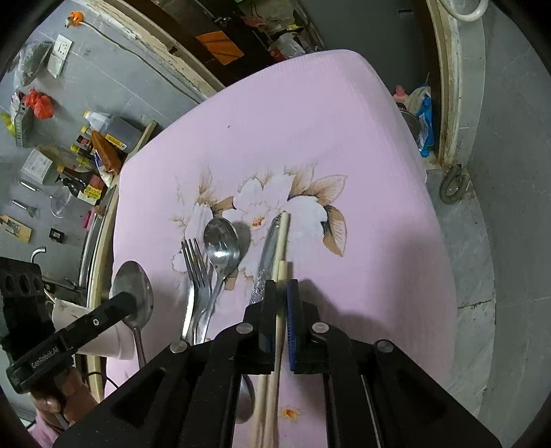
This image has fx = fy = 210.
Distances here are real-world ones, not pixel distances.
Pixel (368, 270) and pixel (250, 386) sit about 4.1 in from each other.
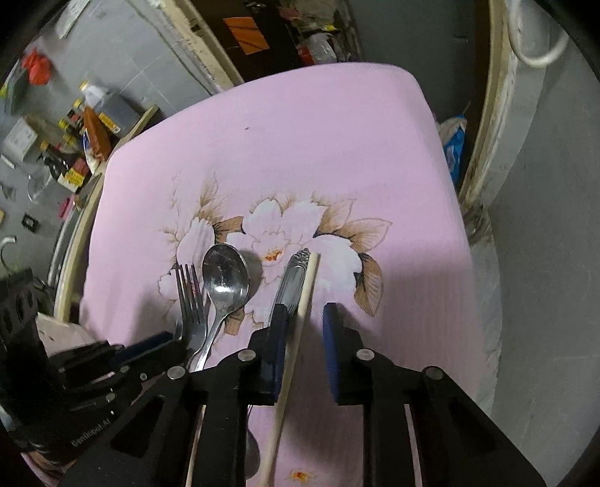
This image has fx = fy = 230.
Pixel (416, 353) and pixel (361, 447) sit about 2.3 in from each other.
